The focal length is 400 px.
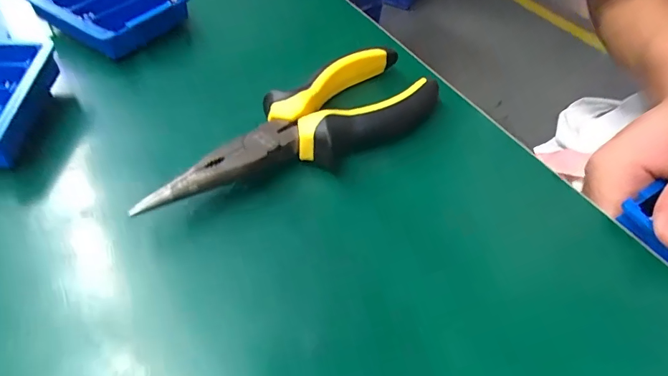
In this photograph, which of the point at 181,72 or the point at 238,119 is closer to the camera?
the point at 181,72

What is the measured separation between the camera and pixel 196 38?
0.59 m

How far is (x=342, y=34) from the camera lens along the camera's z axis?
685mm

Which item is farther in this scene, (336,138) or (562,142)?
(562,142)

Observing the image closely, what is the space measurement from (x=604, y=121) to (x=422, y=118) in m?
0.29

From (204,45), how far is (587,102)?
52.0 cm

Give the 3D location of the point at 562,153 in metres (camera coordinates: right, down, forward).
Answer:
(0.219, -0.033, 0.384)

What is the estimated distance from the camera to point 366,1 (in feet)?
4.69

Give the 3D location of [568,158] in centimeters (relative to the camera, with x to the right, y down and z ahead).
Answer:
(22.0, -2.7, 37.4)

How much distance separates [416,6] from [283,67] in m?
1.55

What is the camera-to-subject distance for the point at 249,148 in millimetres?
169

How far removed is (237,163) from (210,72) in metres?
0.56

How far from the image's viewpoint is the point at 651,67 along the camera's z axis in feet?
0.79

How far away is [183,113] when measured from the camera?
27.84 inches

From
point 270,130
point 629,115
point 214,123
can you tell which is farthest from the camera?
point 214,123

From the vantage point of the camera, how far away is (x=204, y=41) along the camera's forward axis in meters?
0.60

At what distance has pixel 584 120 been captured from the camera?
16.50 inches

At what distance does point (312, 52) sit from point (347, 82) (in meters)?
0.51

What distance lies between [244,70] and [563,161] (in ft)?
1.67

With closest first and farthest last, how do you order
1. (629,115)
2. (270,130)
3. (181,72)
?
1. (270,130)
2. (629,115)
3. (181,72)

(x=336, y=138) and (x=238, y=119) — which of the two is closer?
(x=336, y=138)

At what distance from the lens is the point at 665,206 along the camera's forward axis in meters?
0.17

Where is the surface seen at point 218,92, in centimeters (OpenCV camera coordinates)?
(-20.4, -16.9, 70.7)
